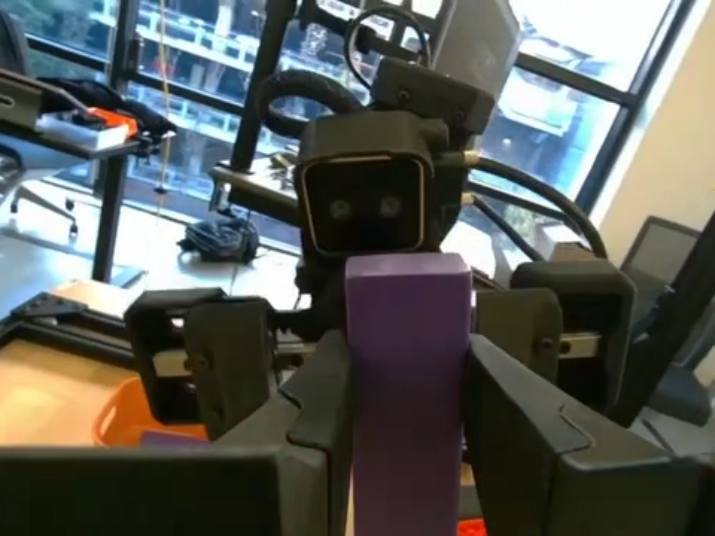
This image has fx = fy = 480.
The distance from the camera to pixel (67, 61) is 120 inches.
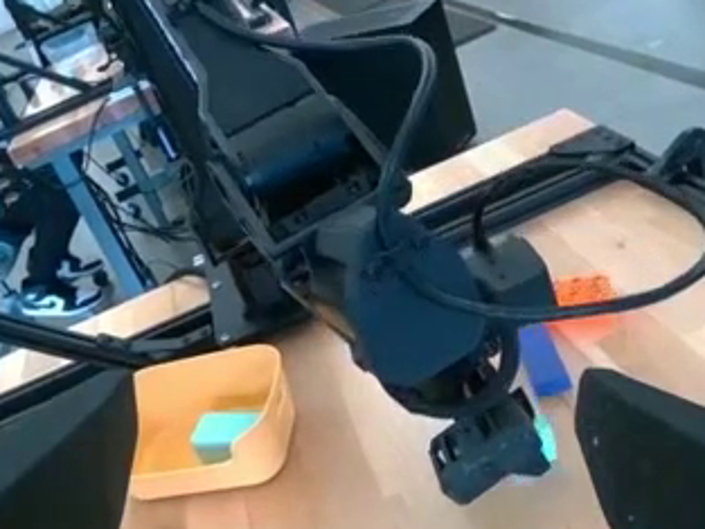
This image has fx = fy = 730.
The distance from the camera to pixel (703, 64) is 107 inches.
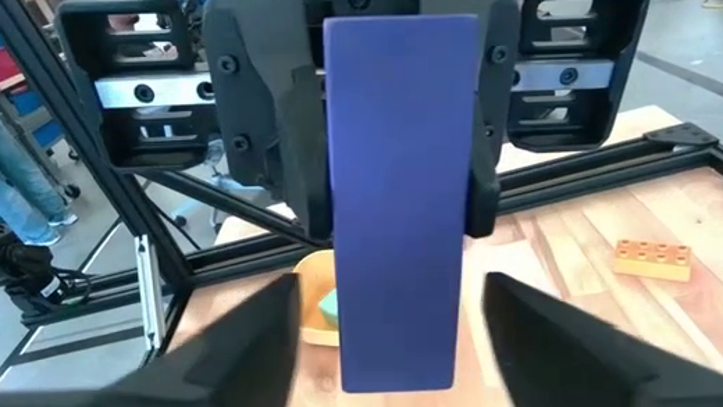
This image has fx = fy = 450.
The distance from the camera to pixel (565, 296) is 18 inches.
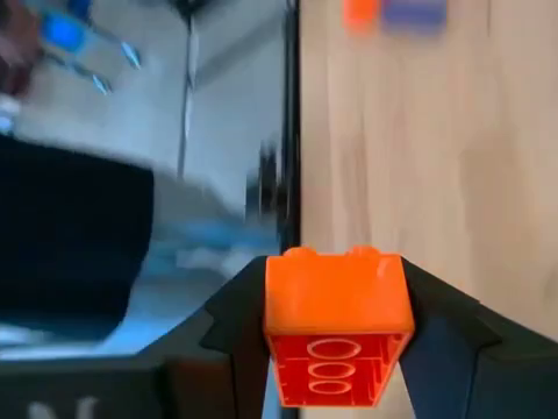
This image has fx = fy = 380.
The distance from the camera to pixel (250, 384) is 3 inches.
